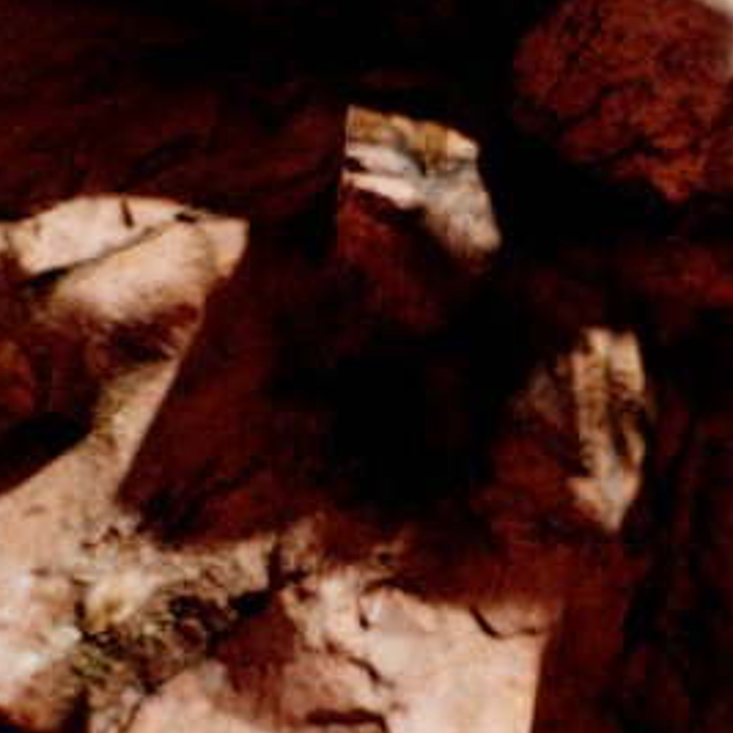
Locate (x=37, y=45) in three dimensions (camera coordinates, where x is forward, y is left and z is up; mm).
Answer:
(17671, 6378, 6274)

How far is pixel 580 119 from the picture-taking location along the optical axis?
15179 millimetres

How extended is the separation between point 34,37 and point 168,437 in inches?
343

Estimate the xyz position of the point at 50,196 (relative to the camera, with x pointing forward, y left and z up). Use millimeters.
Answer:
(15888, 5501, 2991)

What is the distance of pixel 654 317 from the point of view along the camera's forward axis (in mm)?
14692

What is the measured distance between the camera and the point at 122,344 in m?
14.8

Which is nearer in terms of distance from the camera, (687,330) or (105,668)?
(105,668)

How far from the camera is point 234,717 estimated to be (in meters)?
13.9

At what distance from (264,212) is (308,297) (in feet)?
5.84

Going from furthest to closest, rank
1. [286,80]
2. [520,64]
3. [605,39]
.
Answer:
[286,80] > [520,64] > [605,39]

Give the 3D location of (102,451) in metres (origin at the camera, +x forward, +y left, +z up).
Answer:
(14.95, 4.34, -1.42)

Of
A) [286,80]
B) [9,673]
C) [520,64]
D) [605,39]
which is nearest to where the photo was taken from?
[9,673]

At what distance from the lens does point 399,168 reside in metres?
14.4

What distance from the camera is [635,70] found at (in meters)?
14.4

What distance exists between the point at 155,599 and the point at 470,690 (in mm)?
5200

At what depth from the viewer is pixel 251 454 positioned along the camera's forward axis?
49.8 ft

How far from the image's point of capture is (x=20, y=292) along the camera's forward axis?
1525 centimetres

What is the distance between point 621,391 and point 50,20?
1322cm

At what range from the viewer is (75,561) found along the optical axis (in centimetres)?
1433

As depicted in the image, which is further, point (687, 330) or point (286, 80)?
point (286, 80)

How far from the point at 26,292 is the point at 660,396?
35.2ft

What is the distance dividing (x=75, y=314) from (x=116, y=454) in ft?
7.94
